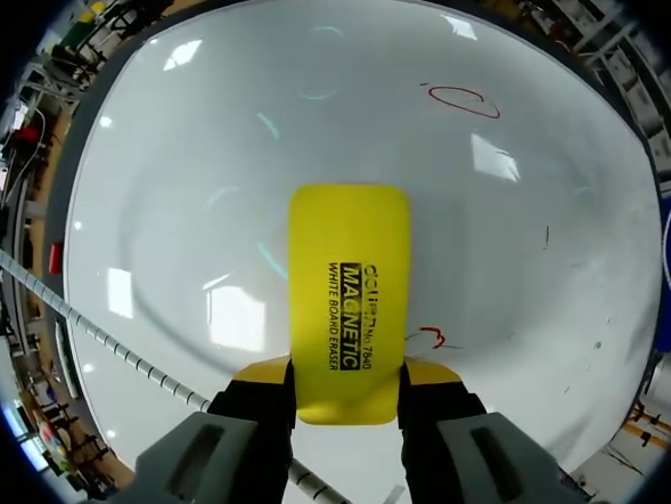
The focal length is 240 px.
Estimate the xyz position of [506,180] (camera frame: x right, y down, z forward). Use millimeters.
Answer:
(107, -46, 119)

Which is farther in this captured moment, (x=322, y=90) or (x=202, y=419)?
(x=322, y=90)

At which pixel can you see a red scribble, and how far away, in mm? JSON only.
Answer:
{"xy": [438, 334], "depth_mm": 117}

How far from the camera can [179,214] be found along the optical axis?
0.129m

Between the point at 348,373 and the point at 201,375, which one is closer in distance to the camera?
the point at 348,373

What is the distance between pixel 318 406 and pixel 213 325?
7.8 centimetres

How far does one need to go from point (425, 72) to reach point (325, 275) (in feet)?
0.509

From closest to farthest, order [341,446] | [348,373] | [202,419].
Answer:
[202,419] < [348,373] < [341,446]

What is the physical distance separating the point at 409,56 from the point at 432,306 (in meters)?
0.173

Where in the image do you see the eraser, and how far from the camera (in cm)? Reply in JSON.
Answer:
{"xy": [351, 286], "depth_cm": 8.5}

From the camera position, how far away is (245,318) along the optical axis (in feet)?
0.404

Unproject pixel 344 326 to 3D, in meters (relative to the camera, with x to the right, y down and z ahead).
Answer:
(0.003, 0.027, 0.085)

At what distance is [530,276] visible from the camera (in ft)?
0.378

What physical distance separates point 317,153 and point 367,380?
0.116 m

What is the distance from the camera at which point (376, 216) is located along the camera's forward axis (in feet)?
0.284

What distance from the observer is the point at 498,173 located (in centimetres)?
11.9

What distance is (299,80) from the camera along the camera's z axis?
130 millimetres

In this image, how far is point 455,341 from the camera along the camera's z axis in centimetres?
11.6

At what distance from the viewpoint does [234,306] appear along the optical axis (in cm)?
12.4
